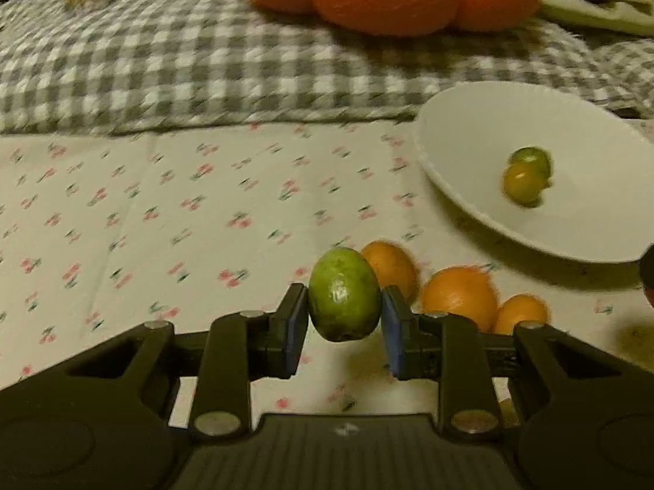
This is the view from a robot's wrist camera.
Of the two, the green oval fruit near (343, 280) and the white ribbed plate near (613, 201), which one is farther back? The more distant is the white ribbed plate.
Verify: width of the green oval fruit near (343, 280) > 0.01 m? Yes
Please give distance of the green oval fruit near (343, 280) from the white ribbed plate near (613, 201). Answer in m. Around 0.254 m.
